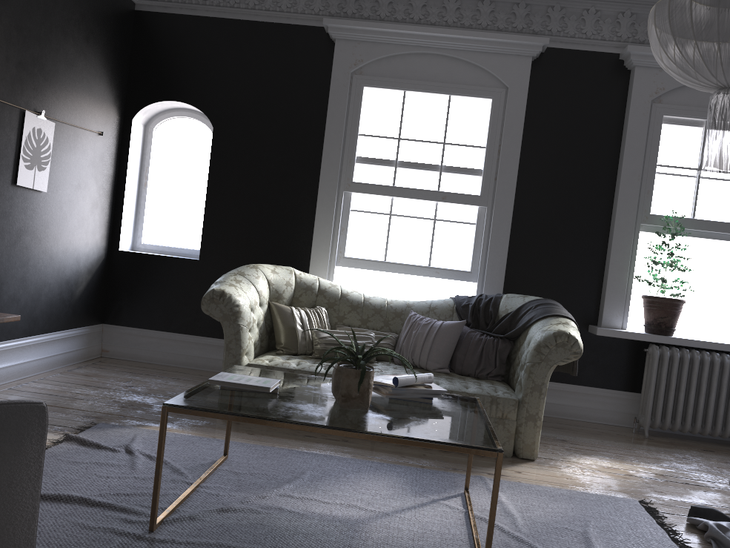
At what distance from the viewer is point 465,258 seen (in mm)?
6280

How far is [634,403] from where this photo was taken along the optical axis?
617 centimetres

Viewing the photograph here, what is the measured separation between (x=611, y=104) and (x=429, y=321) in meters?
2.77

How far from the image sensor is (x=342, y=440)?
4.57 meters

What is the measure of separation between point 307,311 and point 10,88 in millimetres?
2762

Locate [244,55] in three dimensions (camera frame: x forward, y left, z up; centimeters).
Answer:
(647, 117, 213)

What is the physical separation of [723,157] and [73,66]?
16.4 ft

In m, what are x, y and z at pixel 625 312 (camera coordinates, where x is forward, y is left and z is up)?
(6.08, -2.42, -0.36)

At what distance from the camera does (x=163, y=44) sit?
6.53m

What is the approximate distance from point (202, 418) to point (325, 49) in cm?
371

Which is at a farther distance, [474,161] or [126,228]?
[126,228]

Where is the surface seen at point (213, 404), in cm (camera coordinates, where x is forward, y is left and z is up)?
(287, 67, -57)

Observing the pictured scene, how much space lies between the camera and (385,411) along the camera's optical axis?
3.12m

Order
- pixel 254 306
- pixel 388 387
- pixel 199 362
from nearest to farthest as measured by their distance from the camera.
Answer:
pixel 388 387, pixel 254 306, pixel 199 362

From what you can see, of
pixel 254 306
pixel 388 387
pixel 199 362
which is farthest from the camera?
pixel 199 362

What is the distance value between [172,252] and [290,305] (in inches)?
73.5

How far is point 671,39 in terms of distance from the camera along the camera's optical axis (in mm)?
2953

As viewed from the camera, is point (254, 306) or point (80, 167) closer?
point (254, 306)

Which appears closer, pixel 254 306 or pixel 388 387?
pixel 388 387

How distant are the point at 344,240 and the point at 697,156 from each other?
11.0ft

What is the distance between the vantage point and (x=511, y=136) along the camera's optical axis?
612 cm

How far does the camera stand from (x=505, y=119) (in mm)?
6127

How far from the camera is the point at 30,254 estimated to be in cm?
527
